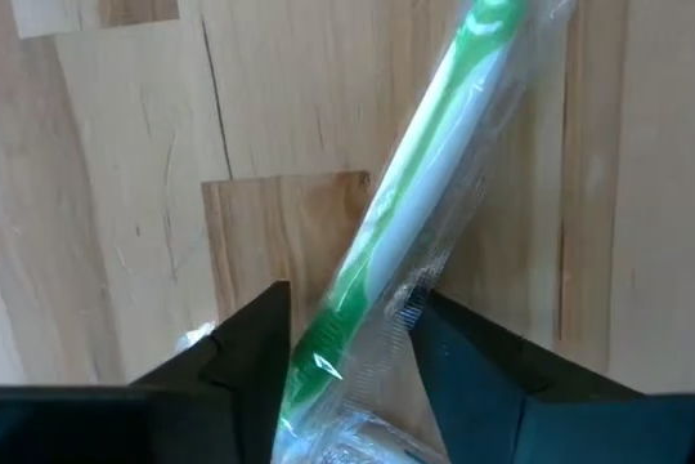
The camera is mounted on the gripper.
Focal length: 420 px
* **alignment offset from the gripper axis to the plastic-wrapped toothbrush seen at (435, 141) (metres; positive means left and down):** -0.01, -0.05
